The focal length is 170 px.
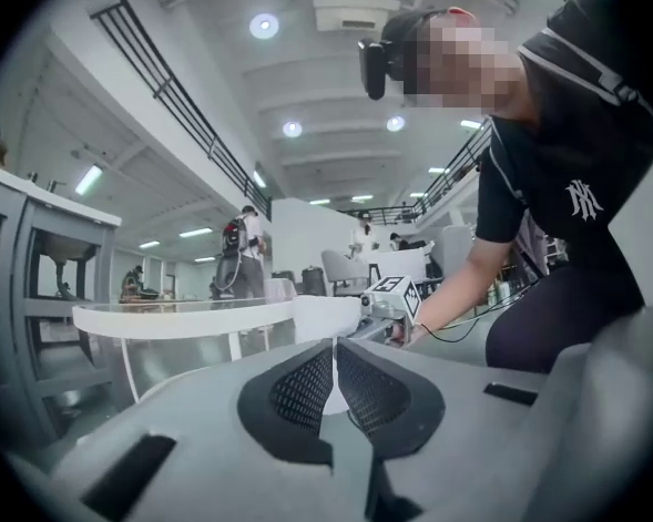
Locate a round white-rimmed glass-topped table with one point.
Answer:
(179,318)

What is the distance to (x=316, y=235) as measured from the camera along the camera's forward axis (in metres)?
5.37

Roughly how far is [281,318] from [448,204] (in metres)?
5.96

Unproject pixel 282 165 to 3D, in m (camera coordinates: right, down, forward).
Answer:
(-2.082, -4.449, 7.035)

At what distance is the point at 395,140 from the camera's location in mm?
5753

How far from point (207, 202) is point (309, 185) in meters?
6.14

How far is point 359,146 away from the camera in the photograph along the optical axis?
20.699 feet

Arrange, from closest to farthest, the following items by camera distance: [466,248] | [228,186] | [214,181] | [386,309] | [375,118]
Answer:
[386,309] → [466,248] → [214,181] → [228,186] → [375,118]

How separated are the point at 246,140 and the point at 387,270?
18.915 feet

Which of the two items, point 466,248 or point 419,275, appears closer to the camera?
point 466,248

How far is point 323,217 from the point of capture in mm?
5533

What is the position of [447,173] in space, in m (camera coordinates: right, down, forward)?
(4.022, -2.894, 4.445)

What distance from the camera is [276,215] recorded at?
18.656 ft

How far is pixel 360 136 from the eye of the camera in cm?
579.9

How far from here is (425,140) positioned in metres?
5.39

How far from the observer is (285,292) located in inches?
101.15

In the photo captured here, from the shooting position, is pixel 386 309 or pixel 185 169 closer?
pixel 386 309

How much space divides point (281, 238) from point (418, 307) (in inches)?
215.87
